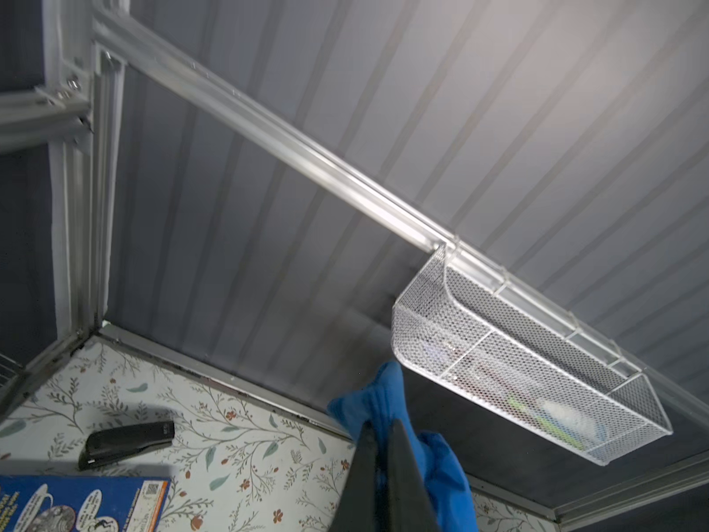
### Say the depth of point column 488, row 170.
Maybe 34.5 centimeters.

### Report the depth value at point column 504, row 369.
Around 34.9 centimeters.

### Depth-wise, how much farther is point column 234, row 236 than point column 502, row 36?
Depth difference is 17.9 centimeters.

